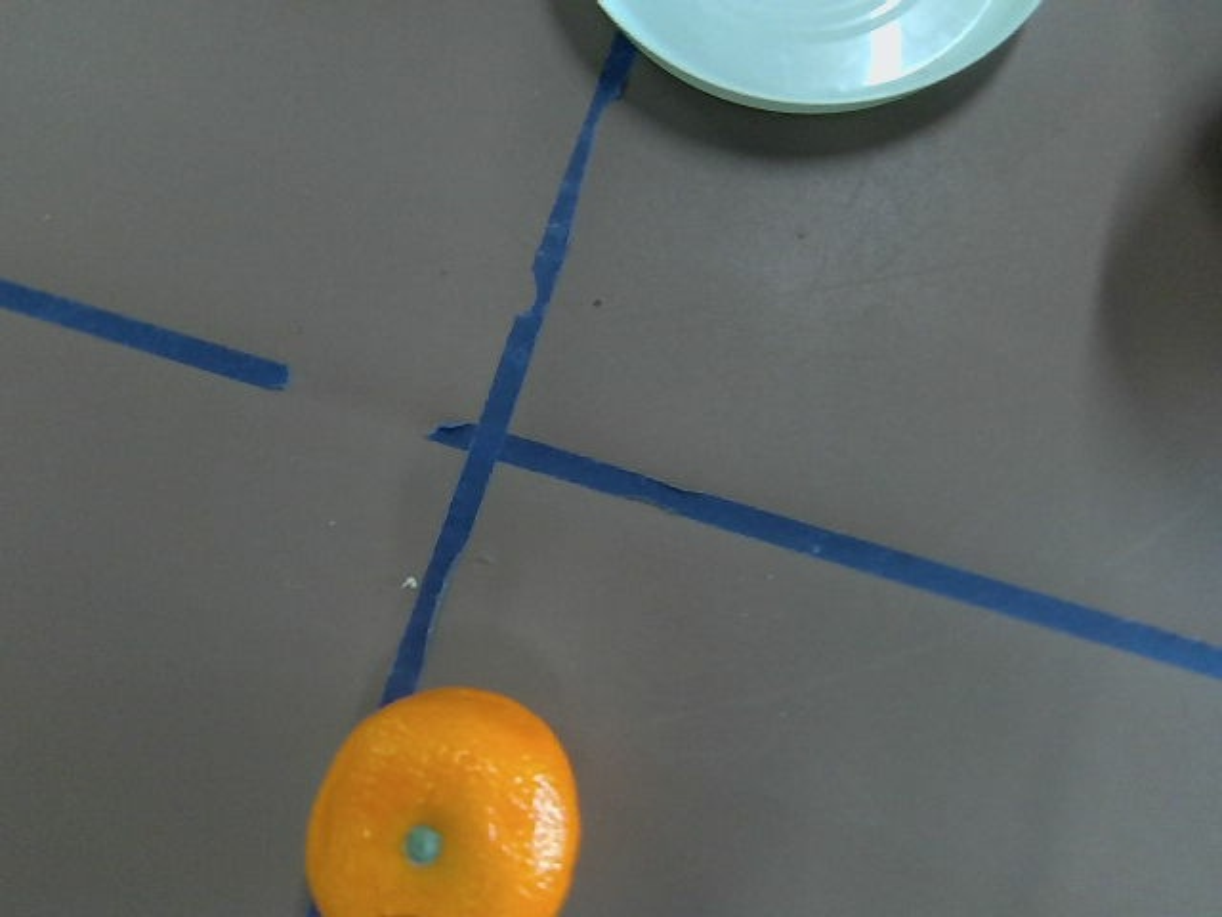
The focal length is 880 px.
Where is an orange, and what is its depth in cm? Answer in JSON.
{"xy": [443, 816], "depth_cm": 21.8}
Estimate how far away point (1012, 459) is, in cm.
29.0
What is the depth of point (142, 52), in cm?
32.3
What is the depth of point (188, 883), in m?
0.270
